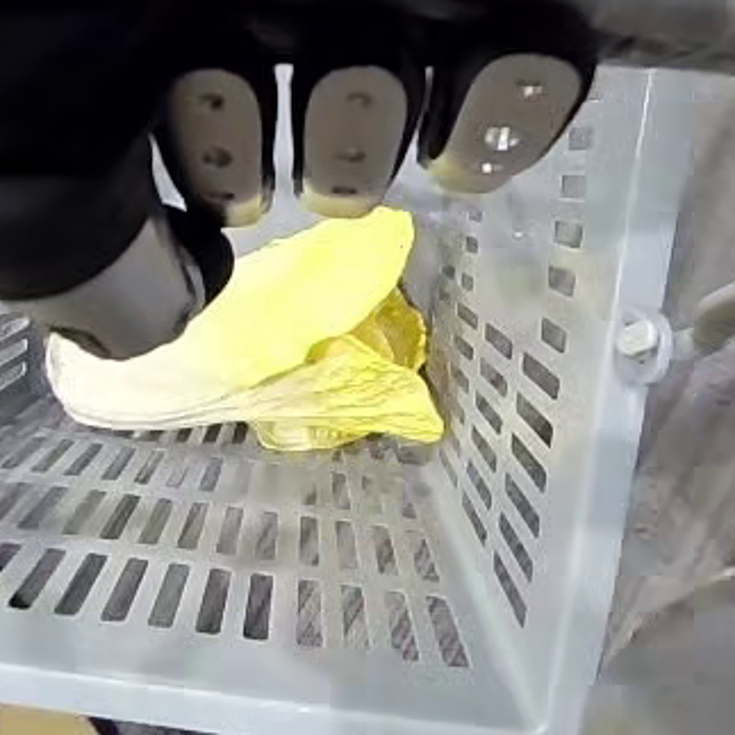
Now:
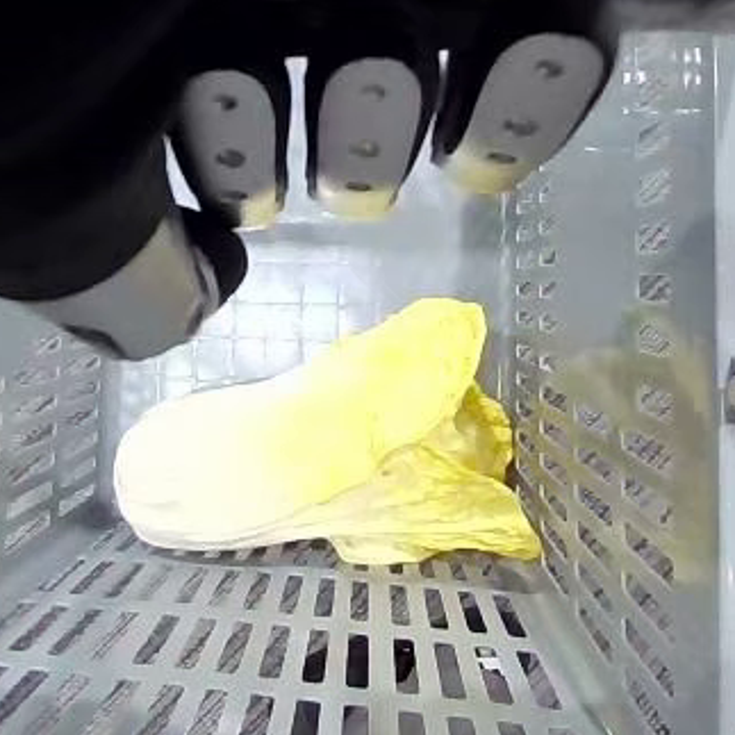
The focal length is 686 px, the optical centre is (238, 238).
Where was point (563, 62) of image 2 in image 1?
on the gripper
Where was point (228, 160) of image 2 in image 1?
on the gripper
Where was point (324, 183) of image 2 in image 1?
on the gripper
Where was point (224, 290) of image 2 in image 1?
on the gripper
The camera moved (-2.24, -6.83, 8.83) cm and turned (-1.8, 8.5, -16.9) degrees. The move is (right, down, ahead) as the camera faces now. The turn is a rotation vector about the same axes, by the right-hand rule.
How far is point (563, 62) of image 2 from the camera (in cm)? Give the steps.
Same point in image 1: it moves with the camera, so can't triangulate
Estimated depth ~ 7.6 cm
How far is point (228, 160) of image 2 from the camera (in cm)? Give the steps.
Same point in image 1: it moves with the camera, so can't triangulate
Estimated depth ~ 9.5 cm
